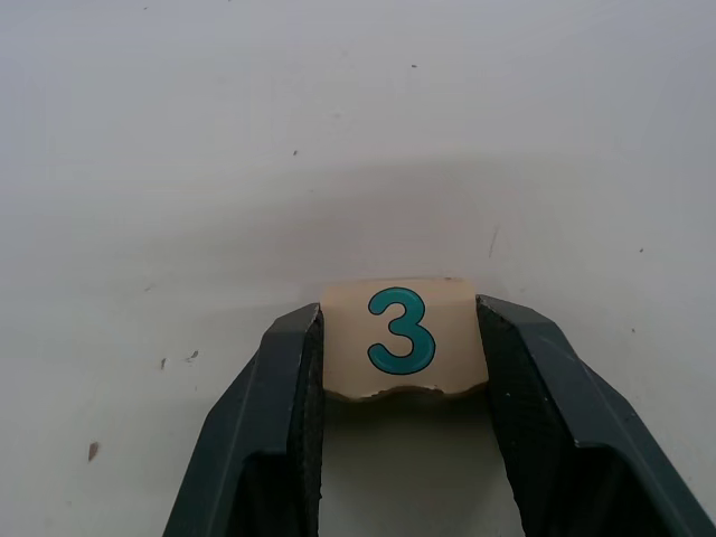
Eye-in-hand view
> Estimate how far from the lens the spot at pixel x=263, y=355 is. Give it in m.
0.072
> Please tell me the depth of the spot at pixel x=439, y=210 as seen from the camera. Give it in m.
0.124
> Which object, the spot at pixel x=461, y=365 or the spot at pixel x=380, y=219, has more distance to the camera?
spot at pixel x=380, y=219
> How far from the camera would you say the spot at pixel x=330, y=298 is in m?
0.098
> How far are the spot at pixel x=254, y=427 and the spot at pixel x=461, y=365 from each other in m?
0.045
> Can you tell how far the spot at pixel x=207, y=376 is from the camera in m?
0.100
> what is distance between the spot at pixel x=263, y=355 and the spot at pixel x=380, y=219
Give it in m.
0.062
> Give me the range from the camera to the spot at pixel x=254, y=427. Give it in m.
0.060
